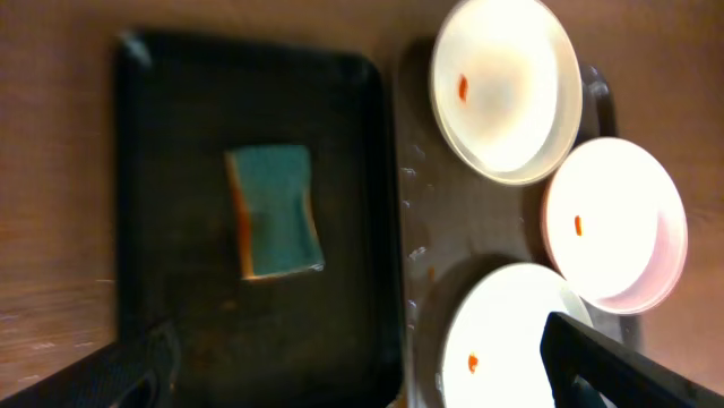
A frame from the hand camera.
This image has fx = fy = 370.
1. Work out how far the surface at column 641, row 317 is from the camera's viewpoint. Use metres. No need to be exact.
0.44 metres.
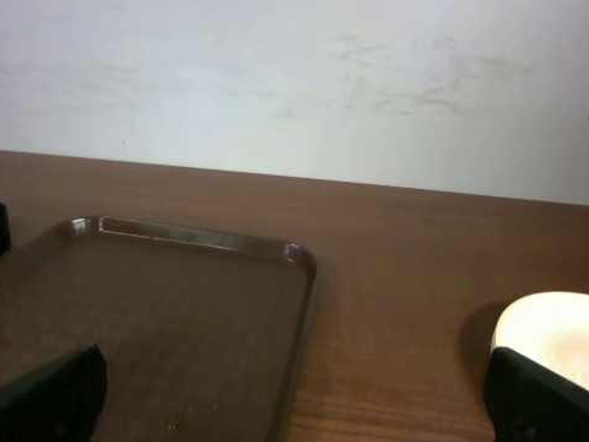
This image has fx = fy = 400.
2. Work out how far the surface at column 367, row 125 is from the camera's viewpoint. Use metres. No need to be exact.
0.59 metres.
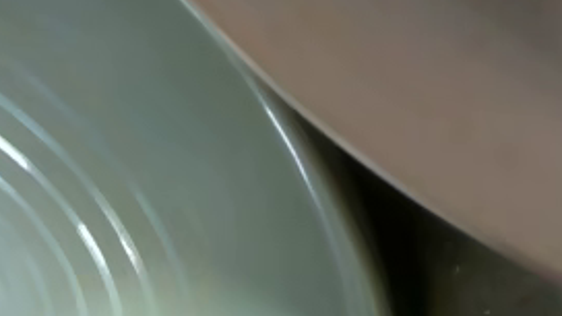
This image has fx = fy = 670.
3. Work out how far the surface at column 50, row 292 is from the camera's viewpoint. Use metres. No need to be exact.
0.13 metres.
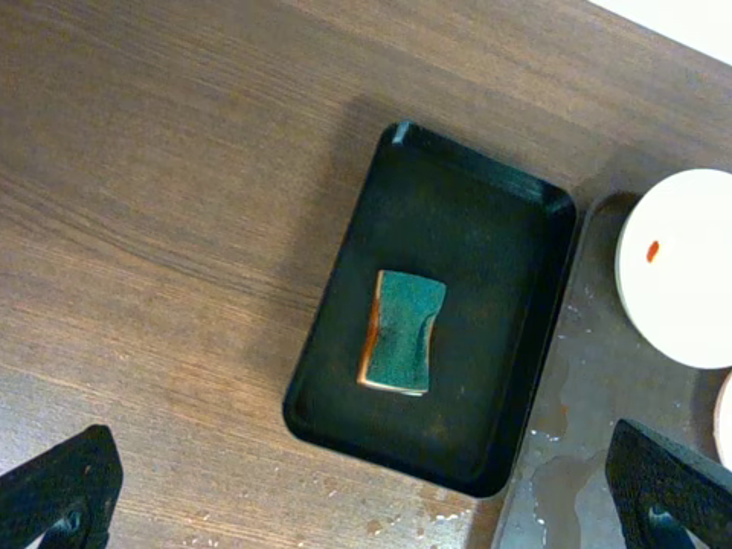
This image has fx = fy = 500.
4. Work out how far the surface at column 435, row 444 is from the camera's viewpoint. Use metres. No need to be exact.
0.41 metres.
